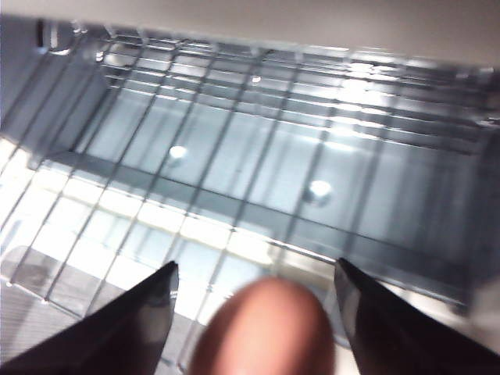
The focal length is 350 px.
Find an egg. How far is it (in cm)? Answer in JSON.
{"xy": [266, 329], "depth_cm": 10.6}
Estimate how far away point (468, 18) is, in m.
0.08
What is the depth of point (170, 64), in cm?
26.1
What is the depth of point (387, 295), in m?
0.09
